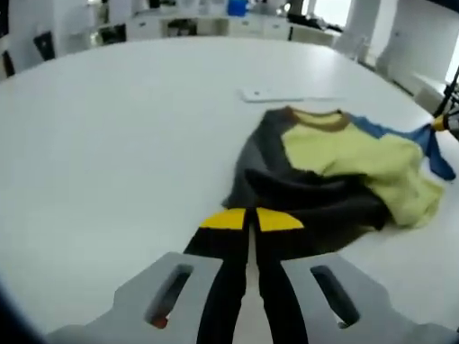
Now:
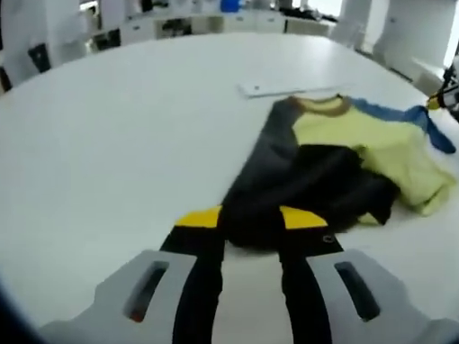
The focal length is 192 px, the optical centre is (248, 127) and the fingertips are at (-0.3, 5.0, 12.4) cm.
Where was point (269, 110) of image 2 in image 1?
[260, 118]
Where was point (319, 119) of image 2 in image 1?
[314, 132]
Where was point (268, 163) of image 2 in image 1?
[255, 169]
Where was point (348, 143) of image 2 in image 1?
[343, 158]
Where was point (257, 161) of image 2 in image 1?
[244, 166]
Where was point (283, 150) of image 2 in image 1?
[270, 159]
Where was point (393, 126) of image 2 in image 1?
[391, 142]
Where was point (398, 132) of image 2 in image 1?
[393, 149]
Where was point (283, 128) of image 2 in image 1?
[272, 137]
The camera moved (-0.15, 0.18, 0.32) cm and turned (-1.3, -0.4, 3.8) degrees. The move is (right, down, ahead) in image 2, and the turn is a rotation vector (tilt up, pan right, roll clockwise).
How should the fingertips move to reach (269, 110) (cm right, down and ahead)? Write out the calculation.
In image 1: (260, 118)
Lens distortion: small
Corrected for the turn = (260, 118) rotated by (1.3, 0.4, -3.8) degrees = (261, 113)
Disparity in x = 261 − 269 = -8 px, too small to triangulate
Estimated depth ≈ 31.7 cm
Right of the camera = (x − centre x) × depth ÷ focal length = (269 − 248) × 31.7 ÷ 192 = 3.5 cm
Down from the camera = (y − centre y) × depth ÷ focal length = (110 − 127) × 31.7 ÷ 192 = -2.8 cm
From the fingertips = (right, down, depth) − fingertips = (3.5, -2.8, 31.7) − (-0.3, 5.0, 12.4) = (3.8, -7.8, 19.3) cm
Between the fingers? no
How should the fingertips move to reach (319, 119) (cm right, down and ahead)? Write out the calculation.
In image 1: (314, 132)
Lens distortion: small
Corrected for the turn = (314, 132) rotated by (1.3, 0.4, -3.8) degrees = (316, 123)
Disparity in y = 123 − 119 = 4 px, too small to triangulate
Estimated depth ≈ 29.5 cm
Right of the camera ≈ 11.5 cm
Down from the camera ≈ -1.3 cm
From the fingertips = (right, down, depth) − fingertips = (11.5, -1.3, 29.5) − (-0.3, 5.0, 12.4) = (11.8, -6.3, 17.1) cm
Between the fingers? no
